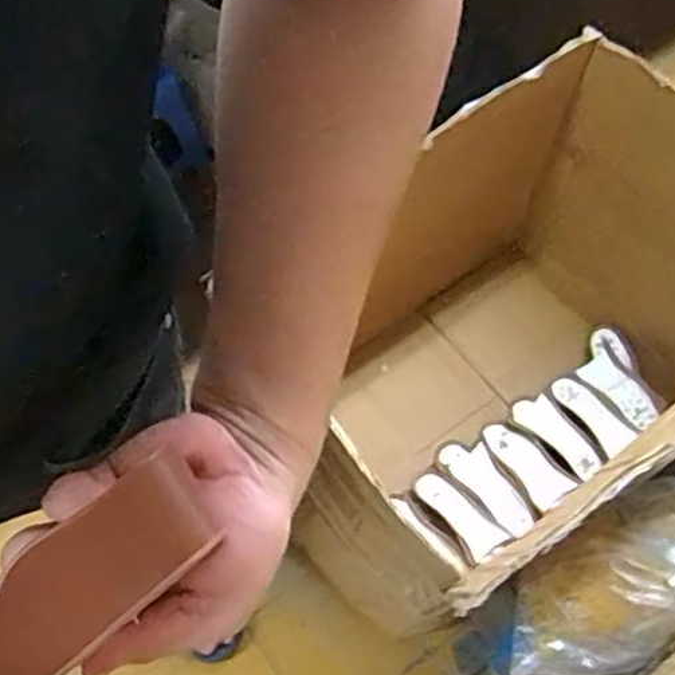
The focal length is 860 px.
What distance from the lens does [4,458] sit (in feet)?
1.539

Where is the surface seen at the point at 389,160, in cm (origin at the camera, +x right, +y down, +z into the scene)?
(2.3, -8.1, 40.7)

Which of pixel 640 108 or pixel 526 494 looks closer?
pixel 640 108

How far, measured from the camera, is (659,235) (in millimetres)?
1237

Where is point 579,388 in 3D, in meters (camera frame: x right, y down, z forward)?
(0.391, 0.087, 1.412)

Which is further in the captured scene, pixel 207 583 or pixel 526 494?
pixel 526 494

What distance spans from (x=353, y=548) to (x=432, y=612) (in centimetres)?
12.3

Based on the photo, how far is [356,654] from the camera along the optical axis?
125.3 cm

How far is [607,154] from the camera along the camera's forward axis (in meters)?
1.220

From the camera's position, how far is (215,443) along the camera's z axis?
406 millimetres

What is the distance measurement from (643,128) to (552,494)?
1.789 ft

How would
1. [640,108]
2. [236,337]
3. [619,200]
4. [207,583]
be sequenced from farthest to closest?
[619,200], [640,108], [236,337], [207,583]

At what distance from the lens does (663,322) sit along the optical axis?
4.385ft

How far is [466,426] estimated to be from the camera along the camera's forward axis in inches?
55.18

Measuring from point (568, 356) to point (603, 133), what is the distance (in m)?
0.406

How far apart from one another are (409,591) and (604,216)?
25.25 inches

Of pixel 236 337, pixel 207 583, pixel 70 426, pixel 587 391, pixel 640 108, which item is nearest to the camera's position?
pixel 207 583

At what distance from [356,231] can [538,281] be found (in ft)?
3.679

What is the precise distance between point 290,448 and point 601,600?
68.2cm

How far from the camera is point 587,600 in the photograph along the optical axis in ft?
3.188

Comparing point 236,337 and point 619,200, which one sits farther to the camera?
point 619,200

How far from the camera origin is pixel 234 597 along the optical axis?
1.228 ft

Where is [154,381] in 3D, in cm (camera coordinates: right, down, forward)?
(-10.7, 2.7, 49.3)
